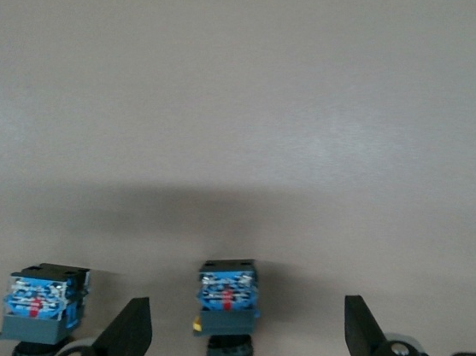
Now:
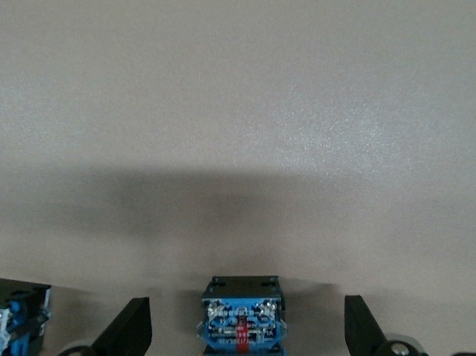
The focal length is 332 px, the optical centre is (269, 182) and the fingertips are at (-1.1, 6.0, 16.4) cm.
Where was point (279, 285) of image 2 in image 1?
[254, 264]
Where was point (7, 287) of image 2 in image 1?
[60, 269]
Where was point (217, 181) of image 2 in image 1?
[211, 192]
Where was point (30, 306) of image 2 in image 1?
[78, 281]
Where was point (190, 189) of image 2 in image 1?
[189, 197]
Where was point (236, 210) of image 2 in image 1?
[225, 212]
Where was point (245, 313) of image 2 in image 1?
[229, 282]
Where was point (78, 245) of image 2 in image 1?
[109, 239]
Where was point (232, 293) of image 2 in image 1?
[219, 269]
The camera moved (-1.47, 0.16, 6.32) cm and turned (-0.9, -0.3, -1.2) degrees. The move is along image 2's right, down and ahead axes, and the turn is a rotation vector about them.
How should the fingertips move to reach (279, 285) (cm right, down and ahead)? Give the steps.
Same point in image 1: (254, 264)
Lens distortion: small
With the camera's turn undone = (254, 264) rotated by (0.9, 0.3, 1.2) degrees = (254, 258)
Disparity in y = 258 - 285 = -27 px
Pixels from centre = 258 - 182 = 76 px
Depth = (focal length · move down - pixels from centre · move ahead) / disparity = (332 · 0.16 - 76 · 6.32) / (-27) = (53.12 - 480.32) / (-27) = -427.2 / (-27) = 15.8 cm
Right of the camera = (x - centre x) · depth / focal length = (279 - 269) · 15.8 / 332 = 0.5 cm
Down from the camera = (y - centre y) · depth / focal length = (285 - 182) · 15.8 / 332 = 4.9 cm
Offset = (right, down, depth) - fingertips = (0.5, 4.9, 15.8) - (-1.1, 6.0, 16.4) = (1.6, -1.1, -0.6) cm
Between the fingers? maybe
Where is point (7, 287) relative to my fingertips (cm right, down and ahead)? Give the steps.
Same point in image 1: (60, 269)
Lens distortion: small
With the camera's turn undone = (60, 269) rotated by (0.9, 0.3, 1.2) degrees = (62, 259)
Disparity in x = 62 - 7 = 55 px
Pixels from centre = 62 - 269 = -207 px
Depth = (focal length · move right - pixels from centre · move ahead) / disparity = (332 · (-1.47) - (-207) · 6.32) / 55 = (-488.04 - (-1308.24)) / 55 = 820.2 / 55 = 14.9 cm
Right of the camera ≈ -11.9 cm
Down from the camera ≈ 4.8 cm
Offset = (right, down, depth) - fingertips = (-11.9, 4.8, 14.9) - (-1.1, 6.0, 16.4) = (-10.8, -1.2, -1.5) cm
Between the fingers? no
